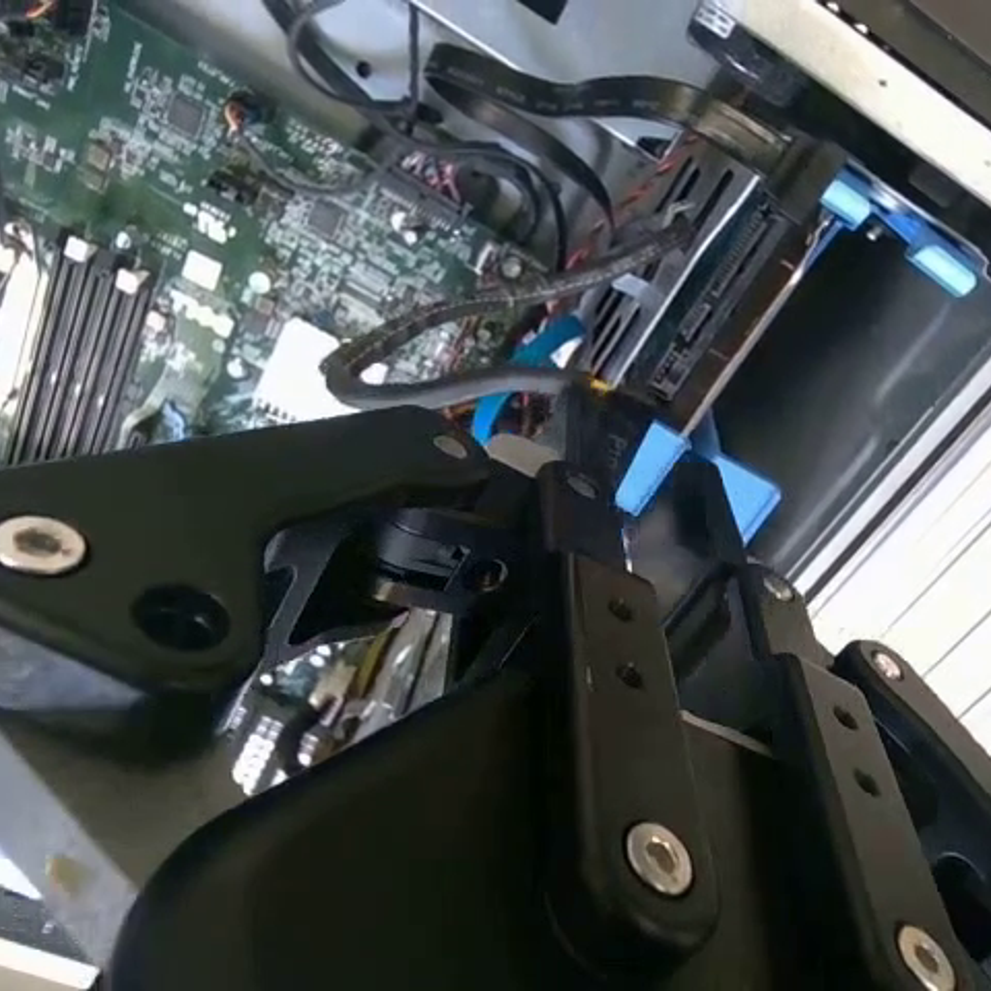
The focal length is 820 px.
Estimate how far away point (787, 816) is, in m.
0.09
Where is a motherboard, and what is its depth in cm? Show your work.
Position in the image: (205, 259)
Edges: (32, 235), (492, 235)
Apparent span = 492 - 32 = 460 px
Actual span ≈ 18.6 cm
Distance = focal length · actual span / apparent span = 820 · 18.6 / 460 = 33.2 cm
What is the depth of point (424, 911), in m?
0.06
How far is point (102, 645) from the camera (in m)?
0.06
